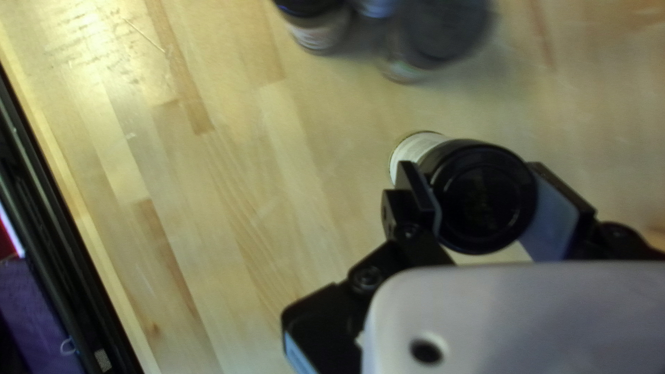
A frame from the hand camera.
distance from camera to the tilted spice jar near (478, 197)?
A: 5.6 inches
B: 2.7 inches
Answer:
A: 5.6 inches
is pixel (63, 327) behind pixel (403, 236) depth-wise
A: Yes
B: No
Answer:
A: Yes
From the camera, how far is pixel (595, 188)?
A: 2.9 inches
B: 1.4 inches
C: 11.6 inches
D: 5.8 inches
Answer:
C: 11.6 inches
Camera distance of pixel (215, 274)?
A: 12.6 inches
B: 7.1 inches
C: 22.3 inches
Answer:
A: 12.6 inches
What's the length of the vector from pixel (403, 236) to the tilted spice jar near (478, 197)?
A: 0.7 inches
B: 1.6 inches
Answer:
B: 1.6 inches
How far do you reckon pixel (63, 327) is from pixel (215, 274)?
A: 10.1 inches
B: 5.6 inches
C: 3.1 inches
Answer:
B: 5.6 inches
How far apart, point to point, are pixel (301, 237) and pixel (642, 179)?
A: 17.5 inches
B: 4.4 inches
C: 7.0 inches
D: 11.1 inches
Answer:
D: 11.1 inches
